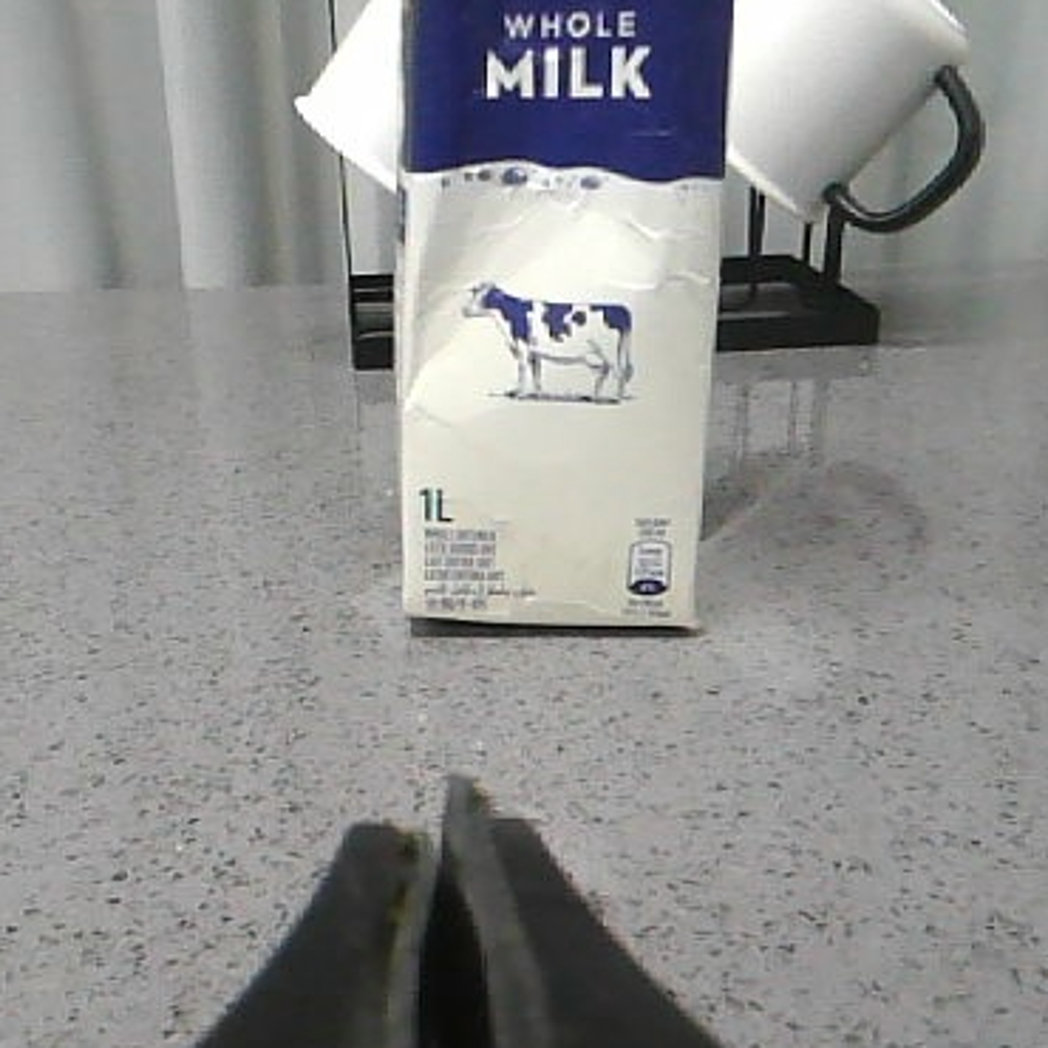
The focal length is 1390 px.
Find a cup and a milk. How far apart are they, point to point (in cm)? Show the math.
Cup: at (839, 58), depth ≈ 51.5 cm
Milk: at (562, 145), depth ≈ 30.1 cm
Offset in the image plane ≈ 15.8 cm
Depth offset = 51.5 - 30.1 = 21.4 cm
Straight-line distance = √(offset in the image plane² + depth offset²) = √(15.8² + 21.4²) = 26.6 cm
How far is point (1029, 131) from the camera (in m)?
0.73
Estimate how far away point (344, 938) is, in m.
0.09
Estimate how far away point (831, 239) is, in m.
0.63
